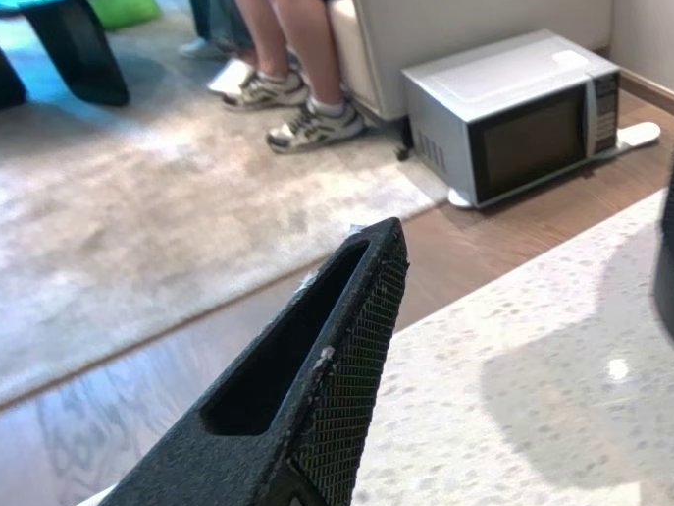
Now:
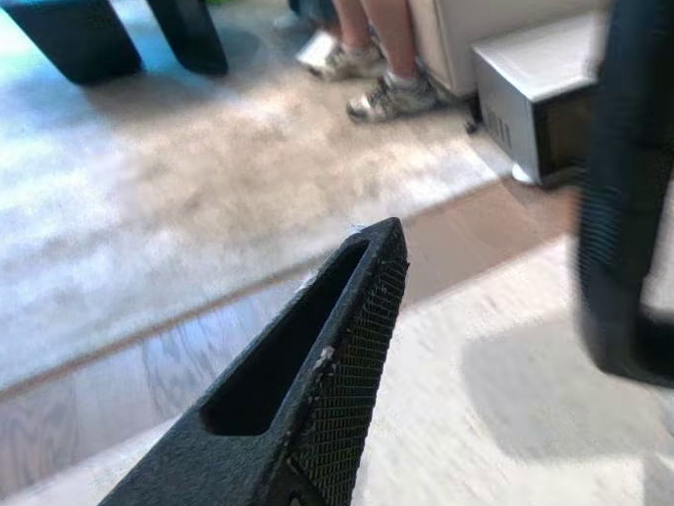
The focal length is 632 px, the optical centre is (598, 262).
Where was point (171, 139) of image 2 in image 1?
[64, 174]
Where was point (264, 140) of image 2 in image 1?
[174, 173]
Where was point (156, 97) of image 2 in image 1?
[45, 130]
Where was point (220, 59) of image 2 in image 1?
[120, 88]
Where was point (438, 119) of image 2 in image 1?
[366, 146]
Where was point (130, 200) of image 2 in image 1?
[18, 242]
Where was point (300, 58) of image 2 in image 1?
[212, 86]
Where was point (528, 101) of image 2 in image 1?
[464, 123]
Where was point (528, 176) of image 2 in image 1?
[465, 200]
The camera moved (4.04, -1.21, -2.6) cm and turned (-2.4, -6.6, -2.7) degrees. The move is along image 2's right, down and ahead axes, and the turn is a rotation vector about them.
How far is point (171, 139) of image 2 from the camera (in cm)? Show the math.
Same point in image 1: (64, 174)
Lens distortion: too large to triangulate
Depth ≈ 187.4 cm
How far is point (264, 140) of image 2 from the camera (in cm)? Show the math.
Same point in image 1: (174, 173)
Lens distortion: too large to triangulate
Depth ≈ 185.1 cm
